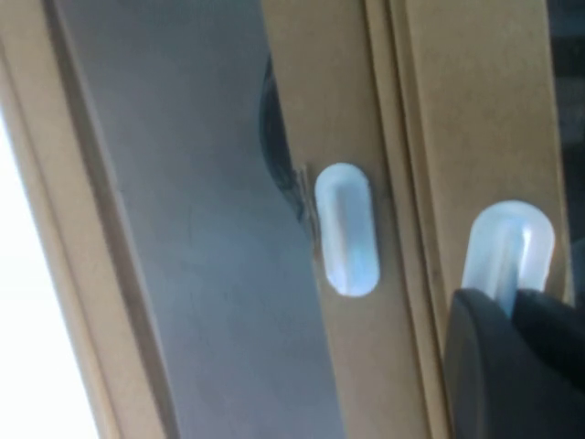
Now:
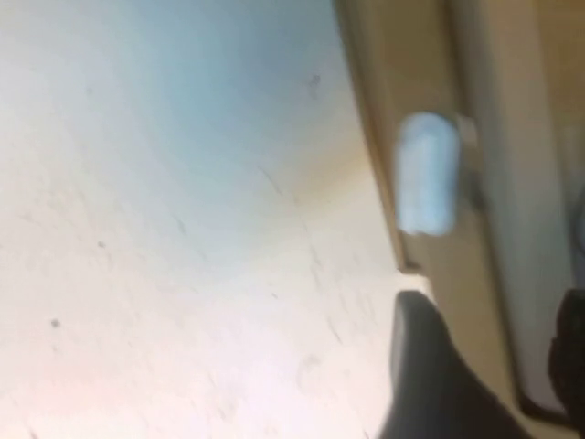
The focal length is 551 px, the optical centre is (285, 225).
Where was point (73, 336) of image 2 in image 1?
out of view
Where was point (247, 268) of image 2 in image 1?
out of view
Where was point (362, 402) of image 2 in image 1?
out of view
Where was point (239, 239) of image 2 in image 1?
out of view
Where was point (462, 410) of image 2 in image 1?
on the gripper
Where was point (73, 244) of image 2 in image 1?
out of view
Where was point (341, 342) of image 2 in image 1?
out of view
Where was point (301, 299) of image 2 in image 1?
out of view
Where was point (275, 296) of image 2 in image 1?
out of view
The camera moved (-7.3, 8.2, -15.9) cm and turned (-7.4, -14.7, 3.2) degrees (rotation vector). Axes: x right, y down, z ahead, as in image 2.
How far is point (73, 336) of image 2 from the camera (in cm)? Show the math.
Match in image 1: out of view, so can't triangulate
Depth by eye: about 23.4 cm
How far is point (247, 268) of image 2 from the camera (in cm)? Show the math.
Match in image 1: out of view, so can't triangulate
Depth by eye: about 30.8 cm
